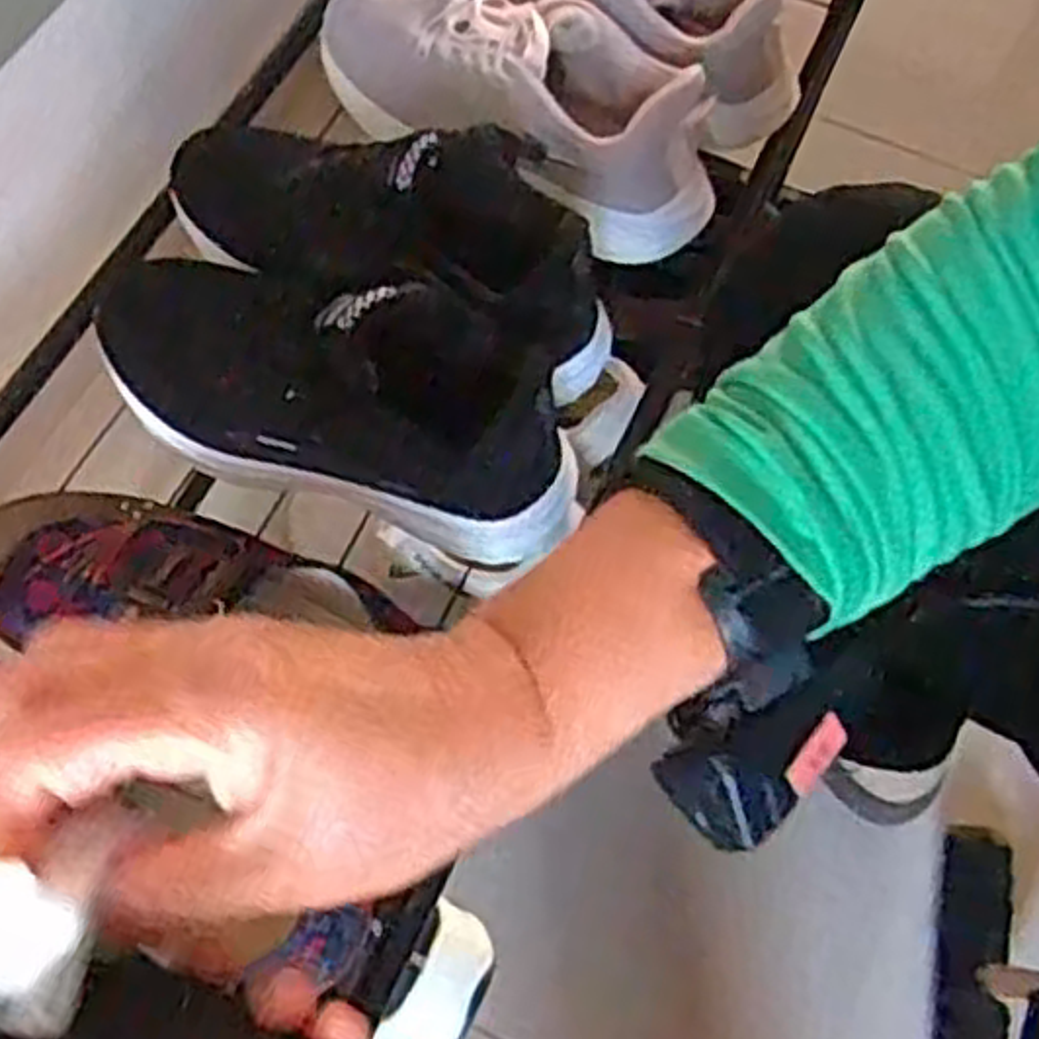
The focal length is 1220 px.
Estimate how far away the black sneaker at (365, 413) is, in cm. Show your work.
Edges: (99, 304), (579, 475)
Real size across the view ≈ 23.8 cm
Size in the image = √((579 - 99)² + (475 - 304)²) = 510 px
Depth = focal length · real size / size in the image = 1220 · 23.8 / 510 = 56.9 cm
